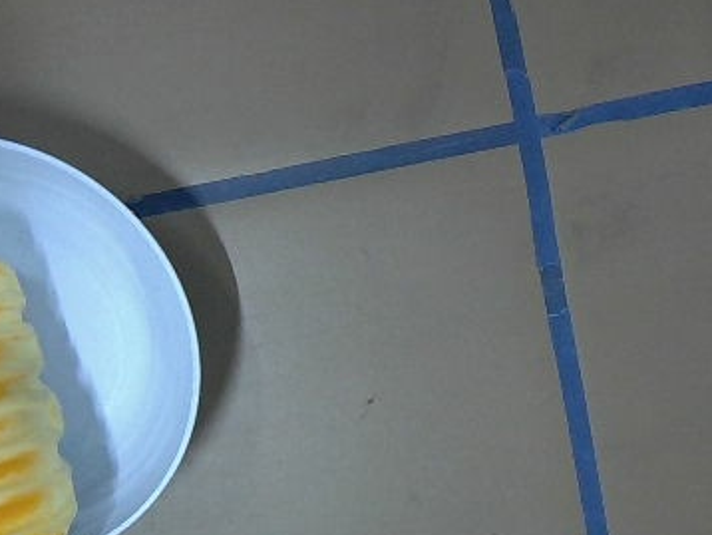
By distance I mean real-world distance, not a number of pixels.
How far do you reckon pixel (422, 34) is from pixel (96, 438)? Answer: I get 24.2 cm.
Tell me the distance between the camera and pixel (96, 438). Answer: Estimated at 45.0 cm.
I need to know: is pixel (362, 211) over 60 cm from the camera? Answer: nope
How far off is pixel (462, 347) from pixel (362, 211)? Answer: Roughly 7.7 cm.
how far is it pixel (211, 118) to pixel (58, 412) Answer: Somewhere around 15.2 cm.
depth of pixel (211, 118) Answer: About 41.5 cm from the camera.
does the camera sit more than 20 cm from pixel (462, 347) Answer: yep
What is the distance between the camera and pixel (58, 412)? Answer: It's roughly 43.6 cm from the lens.
